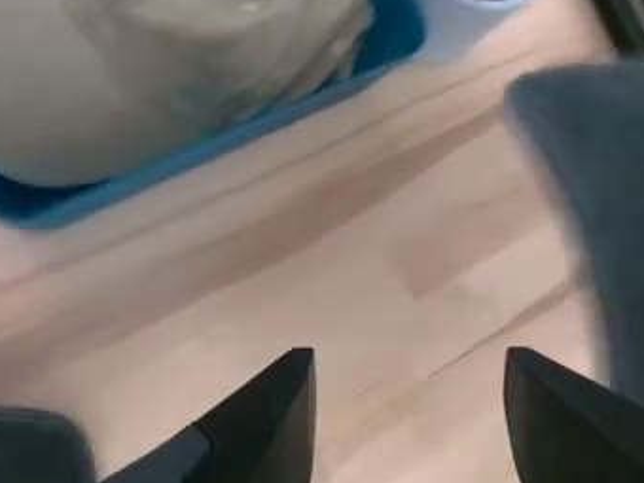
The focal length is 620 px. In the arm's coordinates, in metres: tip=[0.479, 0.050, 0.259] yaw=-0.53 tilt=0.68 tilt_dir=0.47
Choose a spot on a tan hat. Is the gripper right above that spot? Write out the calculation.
Tan hat: at (125, 40)
Going straight down, the gripper lands at: (191, 397)
Offset right in the picture ≈ -0.050 m
Offset up in the picture ≈ 0.169 m
Picture right, in the arm's axes = (cos(yaw), sin(yaw)) = (cos(-0.53), sin(-0.53)) = (0.863, -0.506)
Picture up, in the arm's axes = (-sin(yaw), cos(yaw)) = (0.506, 0.863)
Move = offset right · picture right + offset up · picture up = -0.050 · (0.863, -0.506) + 0.169 · (0.506, 0.863) = (0.042, 0.171) m
Goal = tip + move = (0.479, 0.050) + (0.042, 0.171) = (0.521, 0.221) m
Distance to move = √(0.042² + 0.171²) = 0.176 m
Lined up (within 0.02 m)? 0.176 ≥ 0.02, so no
